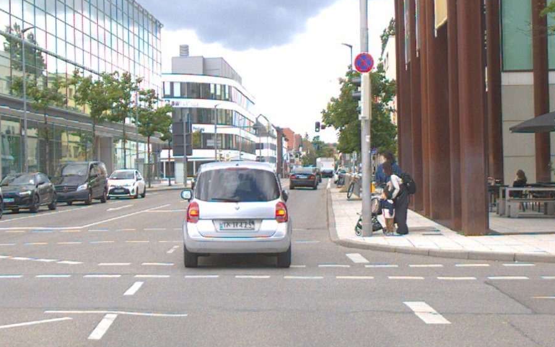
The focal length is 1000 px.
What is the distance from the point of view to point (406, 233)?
2021cm

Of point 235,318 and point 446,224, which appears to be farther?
point 446,224

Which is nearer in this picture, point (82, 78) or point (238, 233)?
point (238, 233)

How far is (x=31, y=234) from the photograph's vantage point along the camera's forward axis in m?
23.8

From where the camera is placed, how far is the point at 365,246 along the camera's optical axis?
1841 centimetres

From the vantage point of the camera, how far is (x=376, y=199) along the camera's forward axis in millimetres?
21556

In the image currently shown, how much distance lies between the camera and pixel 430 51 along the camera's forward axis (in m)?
25.8

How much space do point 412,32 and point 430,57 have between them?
4.52m

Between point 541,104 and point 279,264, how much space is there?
2159 centimetres

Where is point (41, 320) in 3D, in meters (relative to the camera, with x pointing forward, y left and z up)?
(9.95, 2.36, -1.41)

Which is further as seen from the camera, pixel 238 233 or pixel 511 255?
pixel 511 255

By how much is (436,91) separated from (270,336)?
1758 cm

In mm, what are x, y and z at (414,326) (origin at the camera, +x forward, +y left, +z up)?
(9655, -1306, -1397)

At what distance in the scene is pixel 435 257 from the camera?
1660 centimetres

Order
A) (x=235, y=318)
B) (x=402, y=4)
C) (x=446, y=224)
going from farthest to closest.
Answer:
(x=402, y=4), (x=446, y=224), (x=235, y=318)

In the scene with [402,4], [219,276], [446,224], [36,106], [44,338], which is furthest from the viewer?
[36,106]

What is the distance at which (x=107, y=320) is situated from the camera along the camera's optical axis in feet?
32.3

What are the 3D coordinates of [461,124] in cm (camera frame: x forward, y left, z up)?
(2180, -396, 102)

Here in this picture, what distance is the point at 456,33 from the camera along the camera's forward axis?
2176 cm

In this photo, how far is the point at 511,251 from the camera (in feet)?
53.1

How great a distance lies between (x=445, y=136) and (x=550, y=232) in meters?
6.62

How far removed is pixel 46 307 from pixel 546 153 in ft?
87.8

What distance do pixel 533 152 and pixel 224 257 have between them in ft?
78.5
